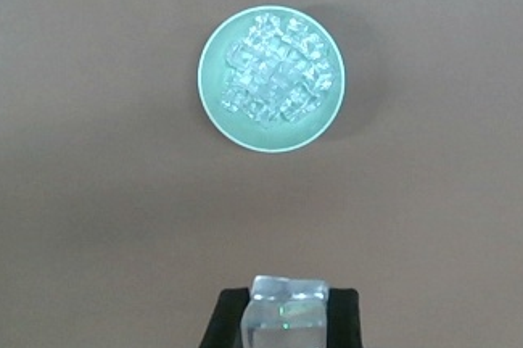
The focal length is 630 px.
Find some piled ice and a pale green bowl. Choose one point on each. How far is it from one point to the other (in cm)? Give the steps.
Piled ice: pixel (280, 70), depth ≈ 59.2 cm
Pale green bowl: pixel (284, 137), depth ≈ 59.1 cm
Difference in the image plane ≈ 6.4 cm
Depth difference = 59.2 − 59.1 = 0.1 cm
Straight-line distance = √(difference in the image plane² + depth difference²) = √(6.4² + 0.1²) = 6.4 cm
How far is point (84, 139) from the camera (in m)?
0.637
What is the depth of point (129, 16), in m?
0.616
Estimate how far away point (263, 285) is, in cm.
16.2
